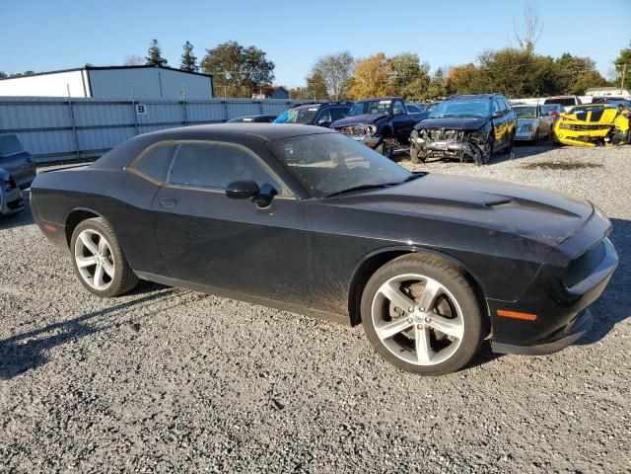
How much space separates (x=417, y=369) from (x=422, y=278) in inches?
22.4

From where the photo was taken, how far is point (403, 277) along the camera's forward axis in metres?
2.92

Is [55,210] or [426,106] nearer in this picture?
[55,210]

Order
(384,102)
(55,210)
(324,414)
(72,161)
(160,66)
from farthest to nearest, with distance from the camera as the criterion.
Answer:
(160,66) > (72,161) > (384,102) > (55,210) > (324,414)

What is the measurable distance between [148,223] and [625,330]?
144 inches

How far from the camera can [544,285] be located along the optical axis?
102 inches

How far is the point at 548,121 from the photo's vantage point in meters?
18.0

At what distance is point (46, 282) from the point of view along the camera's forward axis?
486 centimetres

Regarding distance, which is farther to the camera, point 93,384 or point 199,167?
point 199,167

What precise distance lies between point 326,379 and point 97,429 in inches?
51.8

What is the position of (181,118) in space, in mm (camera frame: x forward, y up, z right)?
(24281, 5950, -6746)

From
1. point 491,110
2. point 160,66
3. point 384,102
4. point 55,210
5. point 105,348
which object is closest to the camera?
point 105,348

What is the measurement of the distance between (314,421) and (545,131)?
1824 cm

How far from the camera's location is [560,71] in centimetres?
4941

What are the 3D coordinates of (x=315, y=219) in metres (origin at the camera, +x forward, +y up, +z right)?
(3.17, 0.11, 0.00)

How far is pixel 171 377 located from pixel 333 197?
62.2 inches

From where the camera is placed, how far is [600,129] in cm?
1428

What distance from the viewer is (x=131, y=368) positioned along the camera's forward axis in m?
3.17

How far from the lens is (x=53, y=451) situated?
240 centimetres

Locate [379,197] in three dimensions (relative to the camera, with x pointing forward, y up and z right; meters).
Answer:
(3.29, 0.27, 0.44)

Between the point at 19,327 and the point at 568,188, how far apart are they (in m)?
8.77

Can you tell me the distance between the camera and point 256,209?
3391mm

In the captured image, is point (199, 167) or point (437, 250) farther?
point (199, 167)
